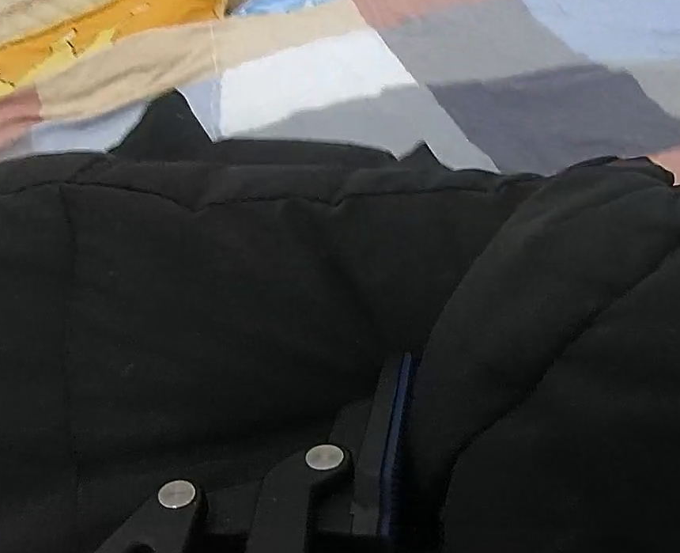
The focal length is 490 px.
Along the viewing direction, how far away is the black jacket at column 156, row 320 in inches? Answer skip if you can't see it.
4.2 inches
Give a pixel on the bedspread, and its distance along the optical axis in inches. Answer skip if you can't see it.
column 615, row 43, 16.1 inches
